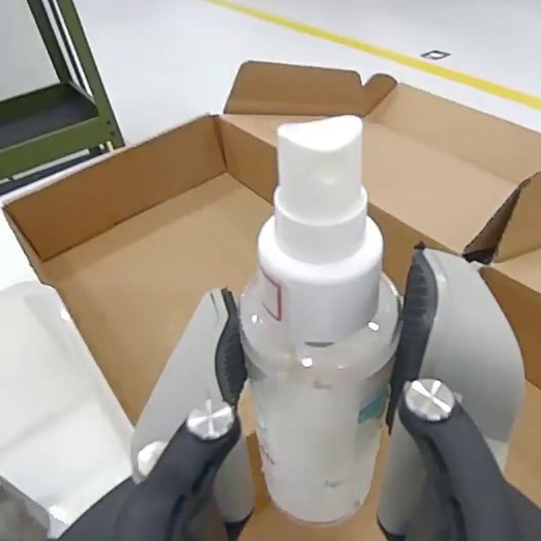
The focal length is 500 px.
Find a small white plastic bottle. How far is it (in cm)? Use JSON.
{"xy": [319, 310], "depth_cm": 9.9}
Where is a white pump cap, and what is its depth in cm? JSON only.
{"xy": [319, 249], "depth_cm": 9.3}
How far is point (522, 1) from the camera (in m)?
2.687
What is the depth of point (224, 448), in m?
0.084
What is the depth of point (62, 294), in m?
0.413
